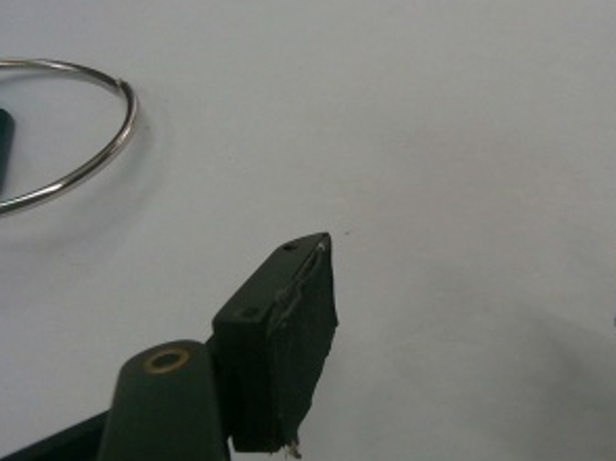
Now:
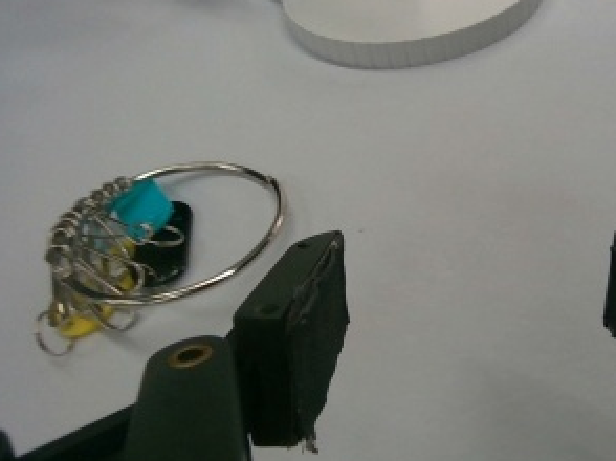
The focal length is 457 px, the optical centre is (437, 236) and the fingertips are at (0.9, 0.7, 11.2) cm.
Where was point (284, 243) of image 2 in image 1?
[134, 160]
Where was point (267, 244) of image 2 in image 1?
[108, 157]
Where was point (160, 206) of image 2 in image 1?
out of view
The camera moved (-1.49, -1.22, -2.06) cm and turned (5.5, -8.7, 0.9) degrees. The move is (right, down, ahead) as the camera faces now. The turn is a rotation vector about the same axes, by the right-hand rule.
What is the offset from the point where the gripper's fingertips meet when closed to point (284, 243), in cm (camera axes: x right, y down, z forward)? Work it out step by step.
In image 1: (134, 160)
Lens distortion: small
With the camera's turn undone = (134, 160) rotated by (-5.5, 8.7, -0.9) degrees = (227, 213)
Shift in x = 227 - 284 = -57 px
Pixels from centre = 227 - 437 = -210 px
Depth = (focal length * move right - pixels from centre * move ahead) / shift = (457 * (-1.49) - (-210) * (-2.06)) / (-57) = (-680.93 - 432.6) / (-57) = -1113.53 / (-57) = 19.5 cm
Right of the camera = (x - centre x) * depth / focal length = (284 - 437) * 19.5 / 457 = -6.5 cm
Down from the camera = (y - centre y) * depth / focal length = (243 - 236) * 19.5 / 457 = 0.3 cm
Offset = (right, down, depth) - fingertips = (-6.5, 0.3, 19.5) - (0.9, 0.7, 11.2) = (-7.4, -0.4, 8.3) cm
If I closed now, would that point be between the fingertips? no
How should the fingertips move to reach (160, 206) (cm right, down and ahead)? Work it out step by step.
In image 1: out of view, so can't triangulate
Depth by eye: about 19.7 cm
Right of the camera = (x - centre x) * depth / focal length = (160 - 437) * 19.7 / 457 = -11.9 cm
Down from the camera = (y - centre y) * depth / focal length = (206 - 236) * 19.7 / 457 = -1.3 cm
Offset = (right, down, depth) - fingertips = (-11.9, -1.3, 19.7) - (0.9, 0.7, 11.2) = (-12.8, -2.0, 8.5) cm
If I closed now, would that point be between the fingertips? no
